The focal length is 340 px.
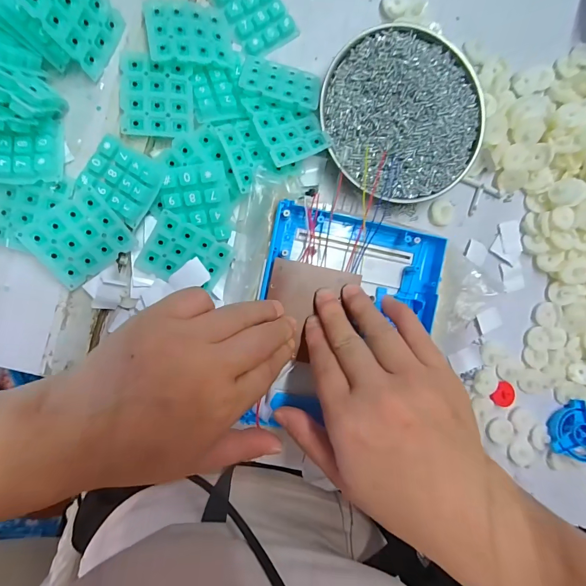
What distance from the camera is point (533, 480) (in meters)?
0.33

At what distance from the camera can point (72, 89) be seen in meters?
0.25

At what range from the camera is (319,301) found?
0.818ft

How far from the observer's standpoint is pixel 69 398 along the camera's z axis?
0.17 m

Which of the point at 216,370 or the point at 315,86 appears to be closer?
the point at 216,370

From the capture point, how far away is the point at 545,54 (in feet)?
1.03

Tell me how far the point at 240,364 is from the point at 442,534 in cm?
13.4

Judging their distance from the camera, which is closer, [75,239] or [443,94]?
[75,239]

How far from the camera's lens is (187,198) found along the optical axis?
25.2 centimetres

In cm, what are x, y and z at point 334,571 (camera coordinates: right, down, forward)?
(2.6, 17.4, 21.4)

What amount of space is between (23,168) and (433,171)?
11.74 inches

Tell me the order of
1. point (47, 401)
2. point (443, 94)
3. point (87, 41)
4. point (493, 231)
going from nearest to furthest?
point (47, 401) → point (87, 41) → point (443, 94) → point (493, 231)

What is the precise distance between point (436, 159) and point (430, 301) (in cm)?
11.4

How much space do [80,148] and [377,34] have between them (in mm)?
241

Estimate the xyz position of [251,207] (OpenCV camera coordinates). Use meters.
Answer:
(-0.031, -0.064, 0.258)

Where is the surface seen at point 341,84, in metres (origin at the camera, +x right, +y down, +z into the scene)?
(0.038, -0.163, 0.268)

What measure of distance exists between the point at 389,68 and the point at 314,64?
0.201 ft

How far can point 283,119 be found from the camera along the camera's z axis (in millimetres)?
262

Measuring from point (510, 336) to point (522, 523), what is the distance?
0.607 ft

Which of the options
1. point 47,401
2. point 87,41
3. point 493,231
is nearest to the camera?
point 47,401

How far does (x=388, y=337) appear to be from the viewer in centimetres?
21.0

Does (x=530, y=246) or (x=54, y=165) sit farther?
(x=530, y=246)

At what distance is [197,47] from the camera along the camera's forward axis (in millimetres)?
250
